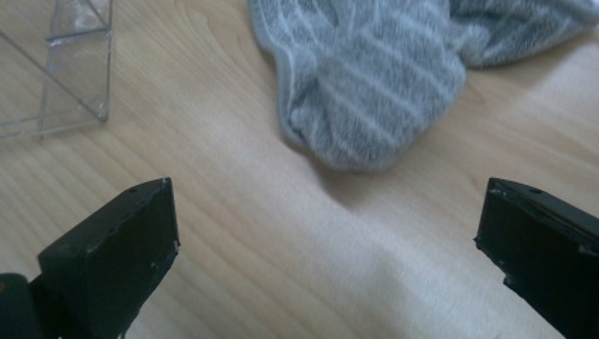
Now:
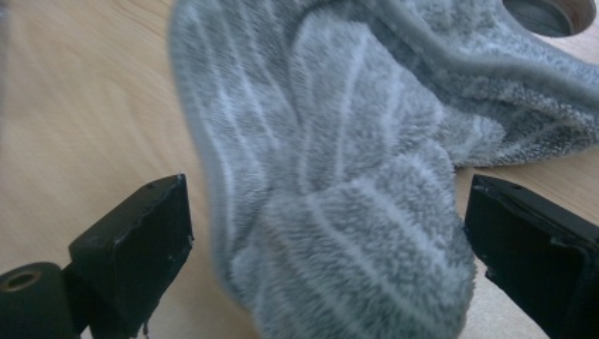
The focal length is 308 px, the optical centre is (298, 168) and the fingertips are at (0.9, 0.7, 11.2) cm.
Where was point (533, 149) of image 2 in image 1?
[510, 45]
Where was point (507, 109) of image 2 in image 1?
[493, 21]
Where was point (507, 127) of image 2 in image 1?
[492, 33]
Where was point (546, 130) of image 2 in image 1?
[519, 30]
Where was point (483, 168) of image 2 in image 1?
[476, 69]
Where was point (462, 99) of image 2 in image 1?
[460, 16]
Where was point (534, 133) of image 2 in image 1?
[511, 34]
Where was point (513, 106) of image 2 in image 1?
[497, 17]
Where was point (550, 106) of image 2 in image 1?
[519, 6]
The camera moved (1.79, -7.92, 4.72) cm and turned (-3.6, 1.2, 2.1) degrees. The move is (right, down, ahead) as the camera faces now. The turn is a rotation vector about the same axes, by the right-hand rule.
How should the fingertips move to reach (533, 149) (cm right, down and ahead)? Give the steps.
In image 1: (510, 45)
Lens distortion: small
Corrected for the turn = (510, 45) rotated by (3.6, -1.2, -2.1) degrees = (501, 16)
Shift in y = 16 − 149 = -133 px
Pixels from centre = 16 − 168 = -152 px
Depth = (focal length × move down − pixels from centre × move ahead) ÷ shift = (308 × (-7.92) − (-152) × 4.72) ÷ (-133) = (-2439.36 − (-717.44)) ÷ (-133) = -1721.92 ÷ (-133) = 12.9 cm
Right of the camera = (x − centre x) × depth ÷ focal length = (533 − 298) × 12.9 ÷ 308 = 9.8 cm
Down from the camera = (y − centre y) × depth ÷ focal length = (149 − 168) × 12.9 ÷ 308 = -0.8 cm
Offset = (right, down, depth) − fingertips = (9.8, -0.8, 12.9) − (0.9, 0.7, 11.2) = (8.9, -1.5, 1.7) cm
Between the fingers? no
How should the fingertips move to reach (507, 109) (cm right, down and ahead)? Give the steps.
In image 1: (493, 21)
Lens distortion: small
Corrected for the turn = (493, 21) rotated by (3.6, -1.2, -2.1) degrees = (484, -9)
Shift in y = -9 − 109 = -118 px
Pixels from centre = -9 − 168 = -177 px
Depth = (focal length × move down − pixels from centre × move ahead) ÷ shift = (308 × (-7.92) − (-177) × 4.72) ÷ (-118) = (-2439.36 − (-835.44)) ÷ (-118) = -1603.92 ÷ (-118) = 13.6 cm
Right of the camera = (x − centre x) × depth ÷ focal length = (507 − 298) × 13.6 ÷ 308 = 9.2 cm
Down from the camera = (y − centre y) × depth ÷ focal length = (109 − 168) × 13.6 ÷ 308 = -2.6 cm
Offset = (right, down, depth) − fingertips = (9.2, -2.6, 13.6) − (0.9, 0.7, 11.2) = (8.3, -3.3, 2.4) cm
Between the fingers? no
